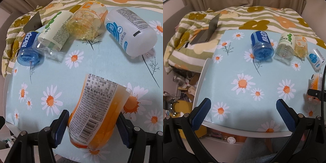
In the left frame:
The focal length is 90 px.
(1) Which of the orange bottle cup at (97, 113) and the daisy-print table at (76, 72) is at the greater distance from the camera? Reply in plain English.
Solution: The more distant is the daisy-print table.
(2) will need to grip the orange bottle cup at (97, 113), how wide is it
Reply in plain English.
Solution: Somewhere near 0.047 m.
